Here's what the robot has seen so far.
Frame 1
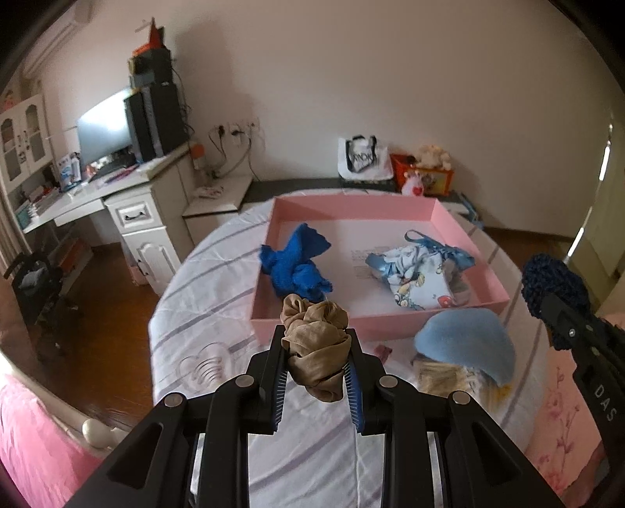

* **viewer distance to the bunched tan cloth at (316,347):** 4 inches.
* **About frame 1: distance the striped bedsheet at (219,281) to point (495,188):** 83 inches.
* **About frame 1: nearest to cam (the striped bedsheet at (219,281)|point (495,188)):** The striped bedsheet at (219,281).
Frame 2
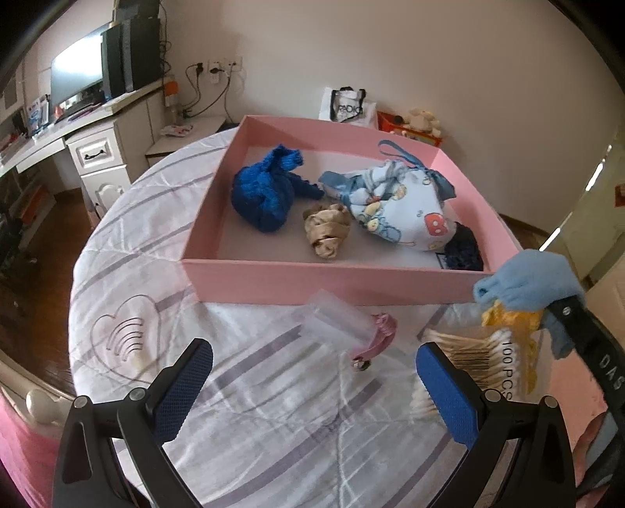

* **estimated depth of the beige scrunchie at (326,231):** 7 inches.
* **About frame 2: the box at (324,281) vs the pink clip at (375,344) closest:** The pink clip.
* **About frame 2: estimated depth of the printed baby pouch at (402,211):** 7 inches.
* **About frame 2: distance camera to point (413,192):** 7 inches.
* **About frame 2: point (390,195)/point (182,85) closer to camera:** Point (390,195).
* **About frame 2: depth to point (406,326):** 7 inches.
